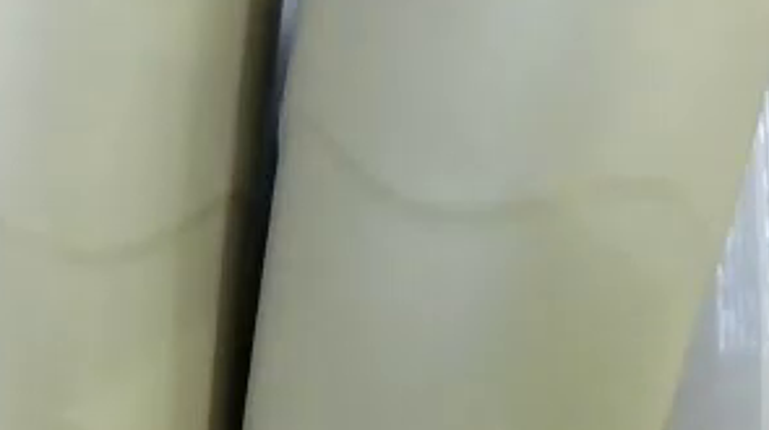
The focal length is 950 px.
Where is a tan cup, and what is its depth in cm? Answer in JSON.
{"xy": [540, 32], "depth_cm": 12.1}
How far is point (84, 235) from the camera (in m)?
0.138
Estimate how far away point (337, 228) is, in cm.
13.6
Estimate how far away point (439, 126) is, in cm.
12.6
